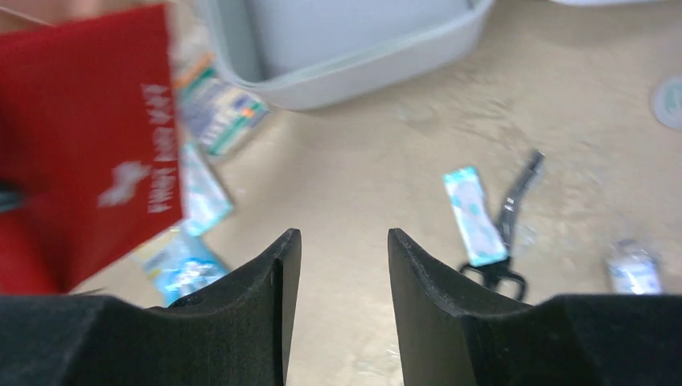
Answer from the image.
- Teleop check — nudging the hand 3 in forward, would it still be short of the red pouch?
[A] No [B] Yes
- A
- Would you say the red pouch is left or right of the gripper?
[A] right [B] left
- B
